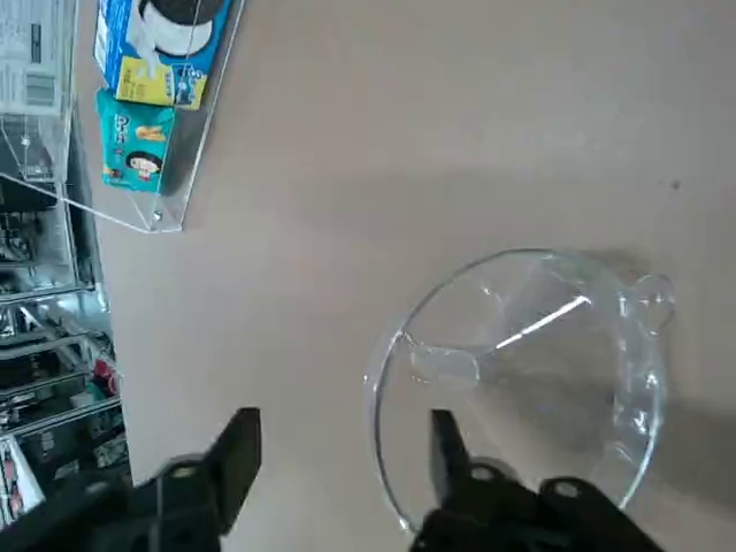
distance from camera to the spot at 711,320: 158 millimetres
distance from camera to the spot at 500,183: 202 millimetres
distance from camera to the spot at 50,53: 332 millimetres
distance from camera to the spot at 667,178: 159 millimetres
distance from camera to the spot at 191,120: 358 millimetres
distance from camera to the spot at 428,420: 258 millimetres
